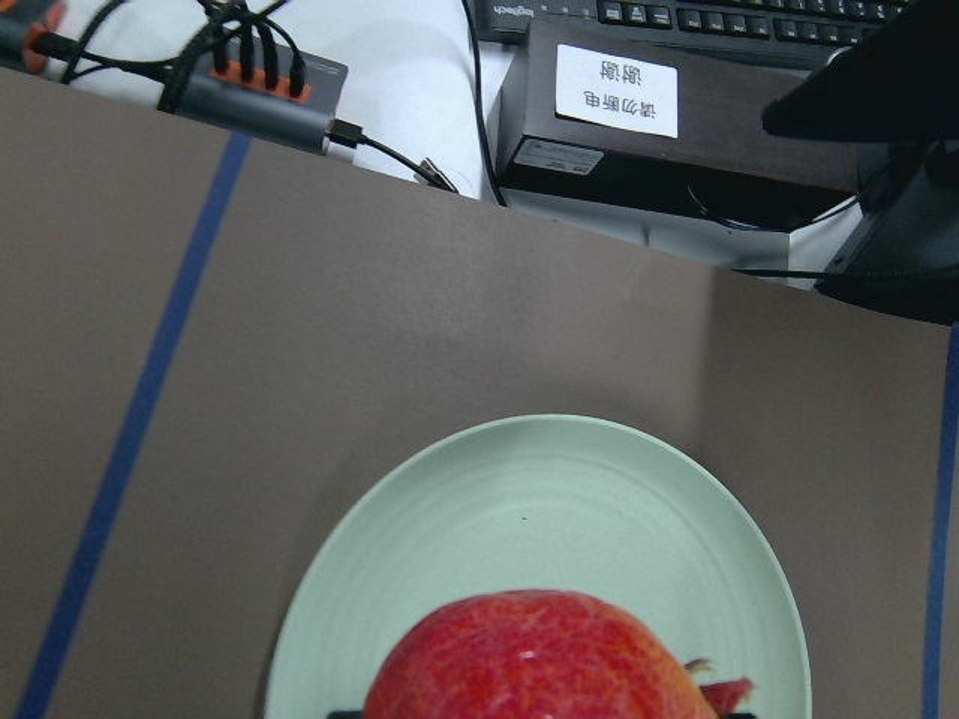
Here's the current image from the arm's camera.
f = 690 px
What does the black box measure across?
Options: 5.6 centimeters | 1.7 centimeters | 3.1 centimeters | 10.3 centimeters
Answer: 10.3 centimeters
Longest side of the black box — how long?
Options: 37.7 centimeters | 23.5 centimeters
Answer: 23.5 centimeters
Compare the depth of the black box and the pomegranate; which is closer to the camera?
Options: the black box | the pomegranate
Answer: the pomegranate
